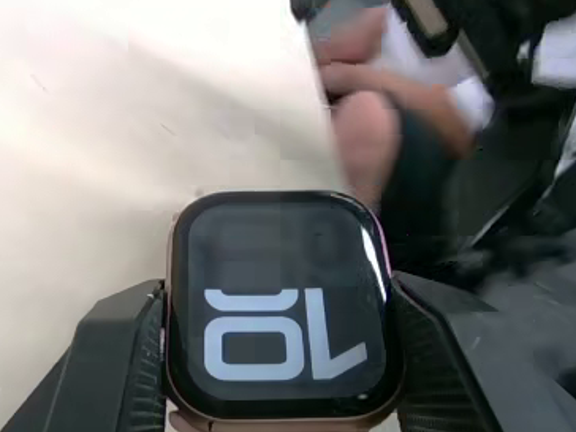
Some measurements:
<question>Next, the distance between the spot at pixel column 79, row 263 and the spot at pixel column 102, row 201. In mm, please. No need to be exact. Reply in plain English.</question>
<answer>The real-world distance between the spot at pixel column 79, row 263 and the spot at pixel column 102, row 201 is approximately 31 mm.</answer>
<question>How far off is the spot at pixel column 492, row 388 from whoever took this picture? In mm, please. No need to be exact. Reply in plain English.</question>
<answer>The spot at pixel column 492, row 388 has a depth from the camera of 66 mm.</answer>
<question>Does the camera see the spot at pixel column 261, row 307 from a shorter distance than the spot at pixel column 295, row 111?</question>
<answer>yes</answer>
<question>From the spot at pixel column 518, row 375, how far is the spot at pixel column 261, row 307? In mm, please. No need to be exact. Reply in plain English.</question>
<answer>The real-world distance between the spot at pixel column 518, row 375 and the spot at pixel column 261, row 307 is approximately 38 mm.</answer>
